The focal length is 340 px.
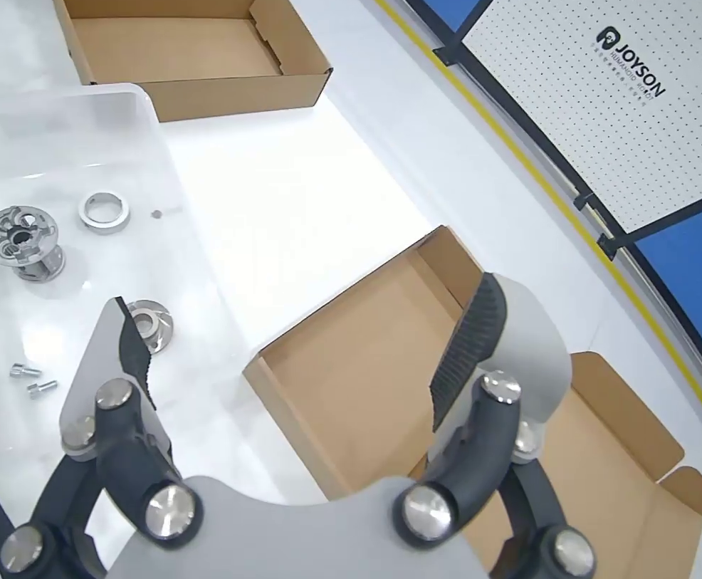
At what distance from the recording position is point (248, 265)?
1.249 feet

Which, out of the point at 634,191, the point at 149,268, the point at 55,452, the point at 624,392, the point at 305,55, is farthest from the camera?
the point at 634,191

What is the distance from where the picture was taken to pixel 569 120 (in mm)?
1343

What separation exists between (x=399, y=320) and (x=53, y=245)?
370 mm

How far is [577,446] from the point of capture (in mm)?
407

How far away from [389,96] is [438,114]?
249 millimetres

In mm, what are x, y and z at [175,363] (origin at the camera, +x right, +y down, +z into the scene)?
(-166, 72, 317)

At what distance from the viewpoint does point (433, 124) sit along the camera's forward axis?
4.840ft

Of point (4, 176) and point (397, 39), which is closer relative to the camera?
point (4, 176)

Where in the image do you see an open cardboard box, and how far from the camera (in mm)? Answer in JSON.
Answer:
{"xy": [181, 43], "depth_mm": 437}

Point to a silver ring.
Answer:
(105, 211)

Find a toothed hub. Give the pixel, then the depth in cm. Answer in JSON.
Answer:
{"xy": [21, 239], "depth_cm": 25.0}

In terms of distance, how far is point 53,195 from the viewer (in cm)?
30.9

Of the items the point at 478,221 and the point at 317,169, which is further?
the point at 478,221

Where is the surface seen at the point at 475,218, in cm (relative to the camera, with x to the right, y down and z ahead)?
(48.7, -27.1, 138.9)

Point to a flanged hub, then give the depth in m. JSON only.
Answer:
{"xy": [152, 320], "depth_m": 0.316}

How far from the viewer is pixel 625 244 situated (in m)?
1.60

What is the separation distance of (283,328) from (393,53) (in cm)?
165.7

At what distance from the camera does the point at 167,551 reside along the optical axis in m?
0.05

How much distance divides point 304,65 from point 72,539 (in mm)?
569

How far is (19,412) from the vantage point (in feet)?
0.83
